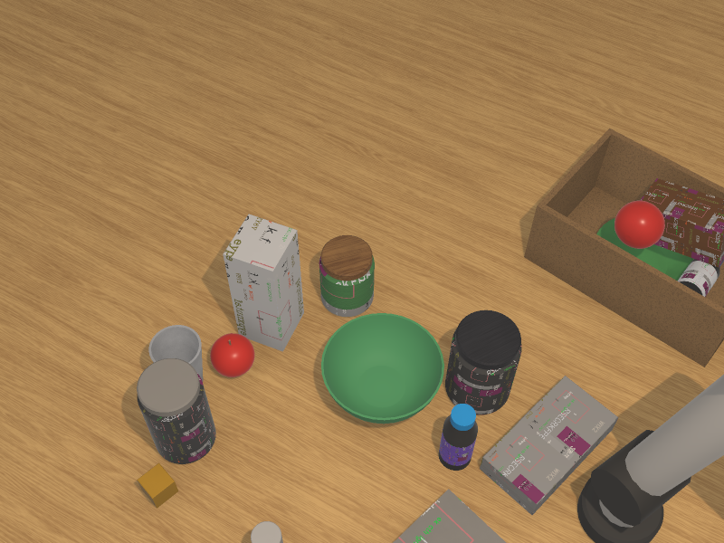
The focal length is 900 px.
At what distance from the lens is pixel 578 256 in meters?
1.271

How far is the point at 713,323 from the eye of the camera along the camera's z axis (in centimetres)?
117.7

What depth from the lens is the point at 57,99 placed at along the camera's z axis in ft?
5.098

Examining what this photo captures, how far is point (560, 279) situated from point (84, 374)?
2.285 feet

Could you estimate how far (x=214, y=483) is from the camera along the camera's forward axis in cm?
114.0

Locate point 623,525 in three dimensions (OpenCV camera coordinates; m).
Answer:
(0.313, 0.303, 1.070)

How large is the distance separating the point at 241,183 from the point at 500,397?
1.825 ft

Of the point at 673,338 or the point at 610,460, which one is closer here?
the point at 610,460

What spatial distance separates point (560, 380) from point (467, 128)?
20.23 inches

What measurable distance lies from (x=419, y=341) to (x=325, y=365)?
135mm

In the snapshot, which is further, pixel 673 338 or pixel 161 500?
pixel 673 338

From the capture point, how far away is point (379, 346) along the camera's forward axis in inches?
48.90

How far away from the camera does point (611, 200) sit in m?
1.421

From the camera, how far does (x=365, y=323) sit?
122.4cm

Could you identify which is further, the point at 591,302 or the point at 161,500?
the point at 591,302

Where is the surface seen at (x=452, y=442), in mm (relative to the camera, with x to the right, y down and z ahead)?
(111, 209, 1093)

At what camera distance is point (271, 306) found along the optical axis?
1169 mm
